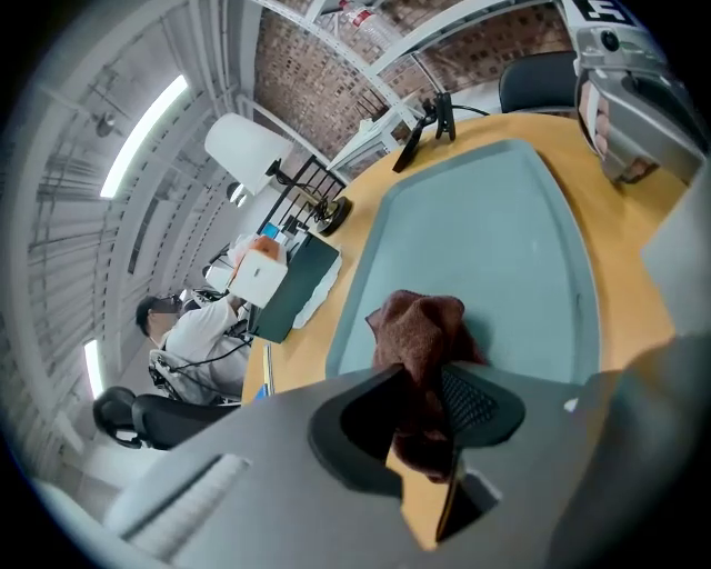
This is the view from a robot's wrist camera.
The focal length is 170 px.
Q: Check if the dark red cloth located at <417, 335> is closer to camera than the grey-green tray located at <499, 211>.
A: Yes.
